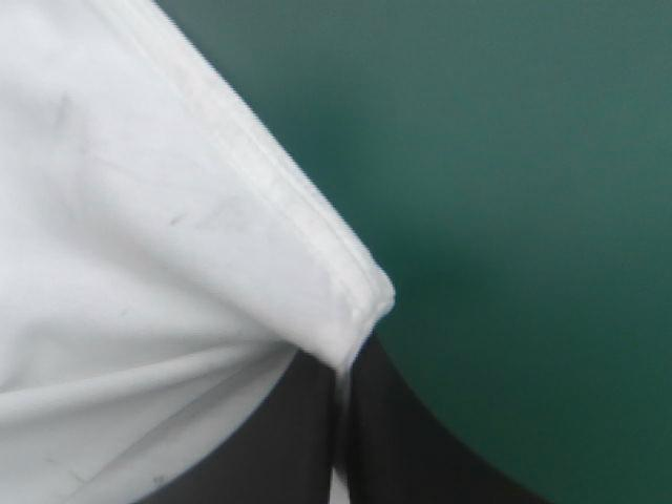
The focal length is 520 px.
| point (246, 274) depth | 12.0cm |
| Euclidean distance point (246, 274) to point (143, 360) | 3.6cm |
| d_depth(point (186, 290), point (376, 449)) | 5.1cm |
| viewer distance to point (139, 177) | 12.4cm |
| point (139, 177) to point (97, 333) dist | 4.0cm |
